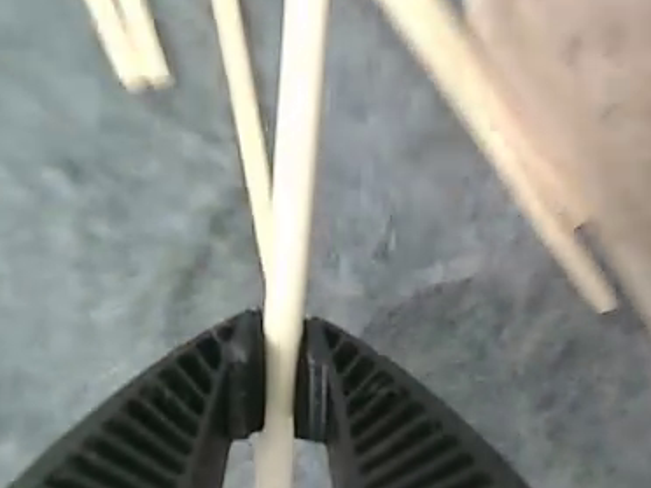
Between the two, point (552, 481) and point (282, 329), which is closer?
point (282, 329)

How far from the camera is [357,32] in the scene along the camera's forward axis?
20.3cm

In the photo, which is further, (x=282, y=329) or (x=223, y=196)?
(x=223, y=196)

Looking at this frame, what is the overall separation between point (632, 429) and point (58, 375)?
0.157m

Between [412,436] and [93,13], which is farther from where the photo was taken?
[93,13]

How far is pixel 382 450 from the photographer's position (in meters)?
0.100

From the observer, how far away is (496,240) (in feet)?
0.708

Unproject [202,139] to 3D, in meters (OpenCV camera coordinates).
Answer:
(-0.031, -0.026, 0.198)

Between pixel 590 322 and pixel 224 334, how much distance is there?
0.135m

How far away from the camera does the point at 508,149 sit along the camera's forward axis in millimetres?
214

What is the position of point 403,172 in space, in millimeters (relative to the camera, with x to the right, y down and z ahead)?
(21, -19, 209)

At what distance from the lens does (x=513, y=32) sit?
7.43 inches

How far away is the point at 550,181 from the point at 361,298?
6.1 centimetres

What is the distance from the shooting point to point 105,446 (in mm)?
97

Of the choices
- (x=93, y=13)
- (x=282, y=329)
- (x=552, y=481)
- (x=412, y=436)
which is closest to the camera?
(x=412, y=436)

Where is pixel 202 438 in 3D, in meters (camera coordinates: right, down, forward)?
(-0.016, 0.025, 0.102)

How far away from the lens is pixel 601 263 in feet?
0.723

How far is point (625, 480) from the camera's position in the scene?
9.09 inches

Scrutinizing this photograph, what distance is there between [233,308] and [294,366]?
76 mm

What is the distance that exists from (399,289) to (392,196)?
0.025 metres

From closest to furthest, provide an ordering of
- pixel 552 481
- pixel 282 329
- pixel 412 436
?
pixel 412 436, pixel 282 329, pixel 552 481

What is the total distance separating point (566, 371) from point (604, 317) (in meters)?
0.019

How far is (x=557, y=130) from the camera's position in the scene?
19.8 centimetres
